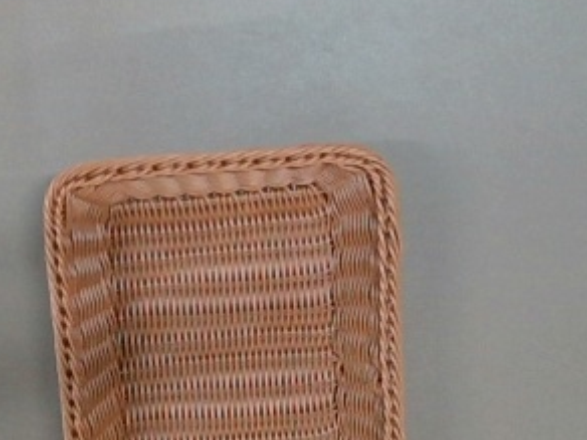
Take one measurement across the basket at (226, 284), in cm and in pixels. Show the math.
True span ≈ 23.8 cm
Edges: (63, 391), (398, 370)
Span in the image = √((398 - 63)² + (391 - 370)²) = 336 px
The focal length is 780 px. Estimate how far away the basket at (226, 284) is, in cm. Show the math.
Depth = focal length × true span / span in the image = 780 × 23.8 / 336 = 55.2 cm
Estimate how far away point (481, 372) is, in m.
0.611
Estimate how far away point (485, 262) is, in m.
0.599
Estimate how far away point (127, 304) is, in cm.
60.1
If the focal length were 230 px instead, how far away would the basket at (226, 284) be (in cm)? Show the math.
Depth = focal length × true span / span in the image = 230 × 23.8 / 336 = 16.3 cm
